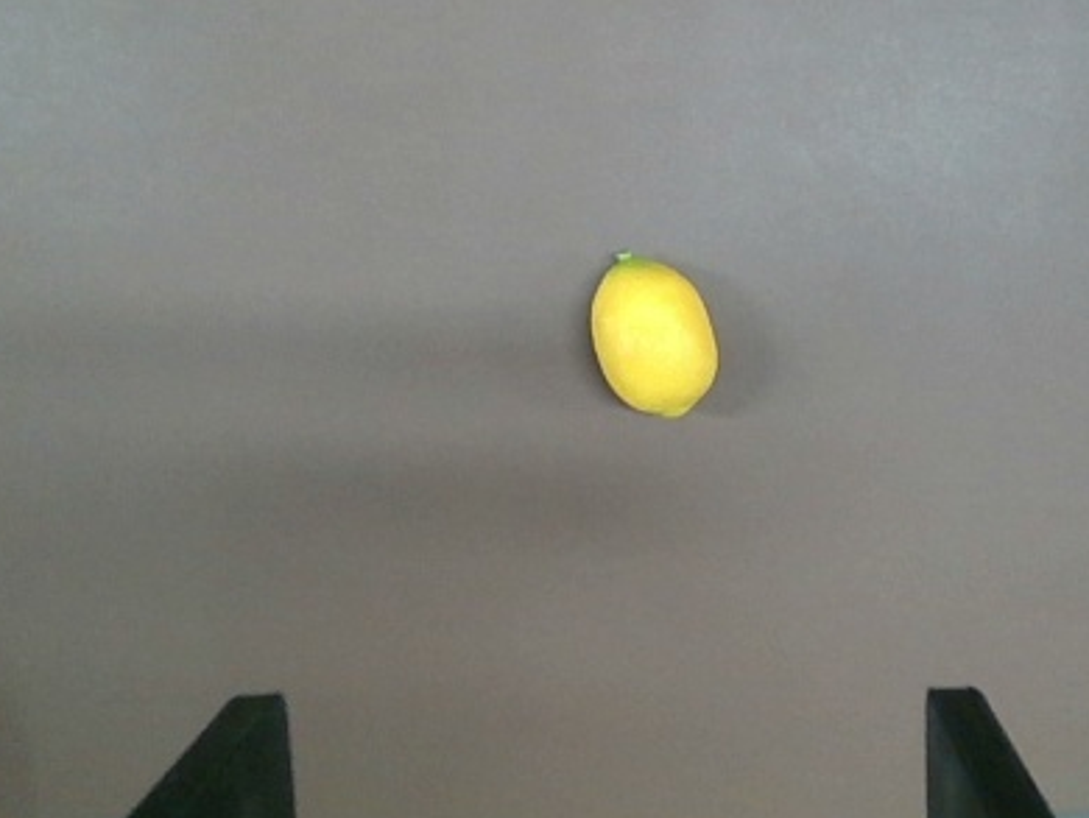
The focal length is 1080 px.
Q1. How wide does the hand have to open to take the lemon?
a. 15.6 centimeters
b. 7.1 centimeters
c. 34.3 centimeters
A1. b. 7.1 centimeters

